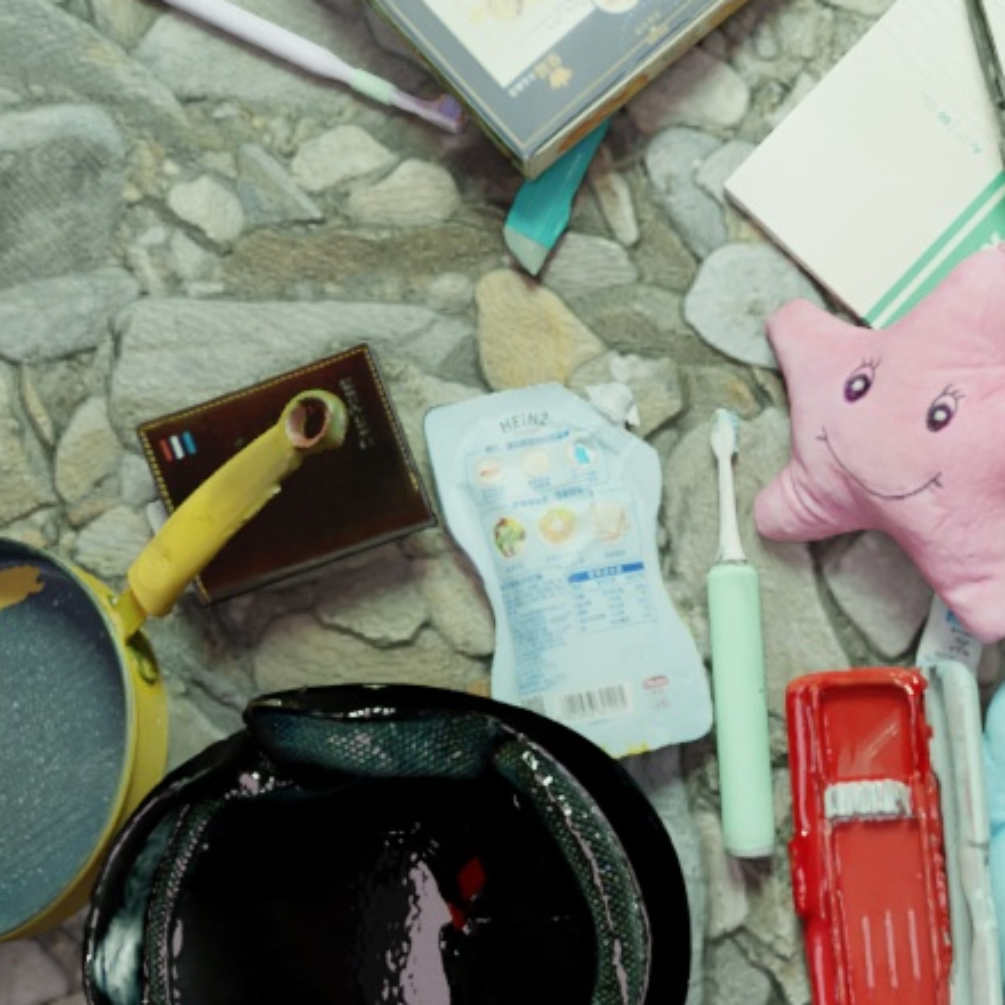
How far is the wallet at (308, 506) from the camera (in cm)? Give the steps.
Edge pixels: (168, 510), (402, 425)
Real size parallel to the image plane ~ 12.1 cm
Size in pixels = sqrt((402 - 168)**2 + (510 - 425)**2) = 249 px
Focal length ~ 2100 px
Distance = focal length * real size / size in pixels = 2100 * 12.1 / 249 = 102.0 cm
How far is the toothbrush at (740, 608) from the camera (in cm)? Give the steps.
Edge pixels: (720, 411), (751, 861)
Real size parallel to the image plane ~ 22.5 cm
Size in pixels = sqrt((751 - 720)**2 + (861 - 411)**2) = 451 px
Distance = focal length * real size / size in pixels = 2100 * 22.5 / 451 = 104.8 cm
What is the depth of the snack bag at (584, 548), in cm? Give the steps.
Edge pixels: (526, 388), (613, 757)
Real size parallel to the image plane ~ 18.8 cm
Size in pixels = sqrt((613 - 526)**2 + (757 - 388)**2) = 379 px
Distance = focal length * real size / size in pixels = 2100 * 18.8 / 379 = 104.2 cm
